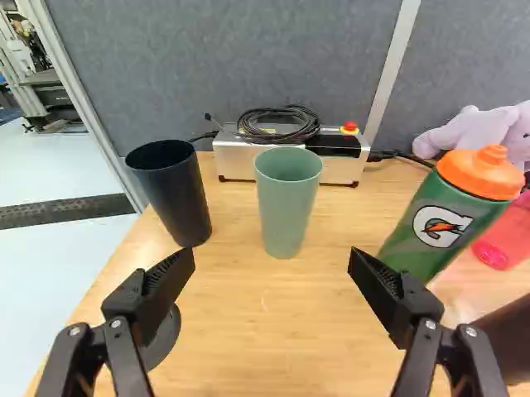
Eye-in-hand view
| gripper opening for the dark cup at (161, 179) | 8.0 cm |
| the green cup at (287, 169) physical width | 7.1 cm |
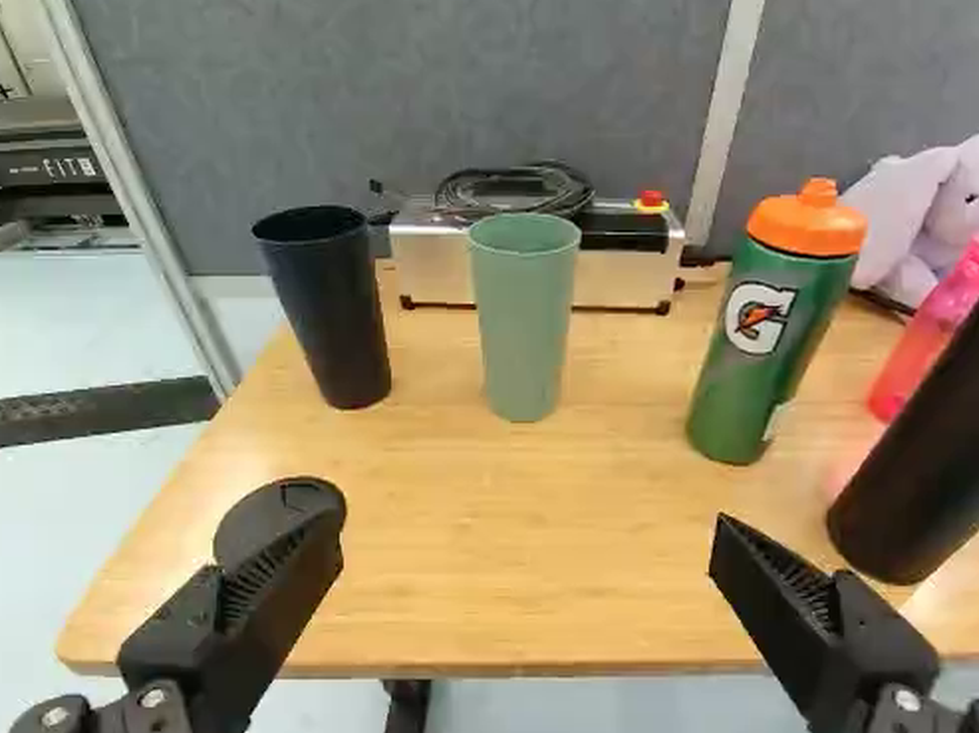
| gripper opening for the bottle at (795, 259) | 6.9 cm |
